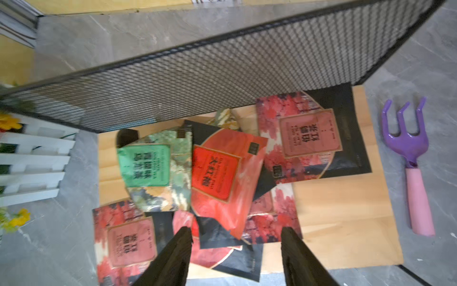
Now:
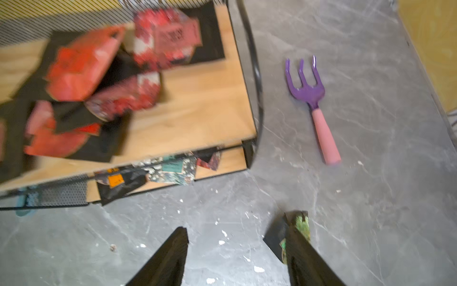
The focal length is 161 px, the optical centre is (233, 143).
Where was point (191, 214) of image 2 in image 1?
hidden
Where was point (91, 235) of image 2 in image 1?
hidden
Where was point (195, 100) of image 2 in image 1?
[331, 219]
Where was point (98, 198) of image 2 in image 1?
hidden
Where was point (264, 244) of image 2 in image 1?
out of view
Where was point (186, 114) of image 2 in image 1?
[320, 233]
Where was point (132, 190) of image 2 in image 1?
hidden
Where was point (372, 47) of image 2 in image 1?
out of view
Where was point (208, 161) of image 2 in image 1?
hidden
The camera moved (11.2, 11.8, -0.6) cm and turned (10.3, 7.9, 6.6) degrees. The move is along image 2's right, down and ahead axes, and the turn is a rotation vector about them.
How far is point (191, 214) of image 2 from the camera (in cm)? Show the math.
Match in image 1: hidden, so can't triangulate
Estimated depth ≈ 28.2 cm
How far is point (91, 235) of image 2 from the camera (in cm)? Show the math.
Match in image 1: hidden, so can't triangulate
Estimated depth ≈ 27.7 cm
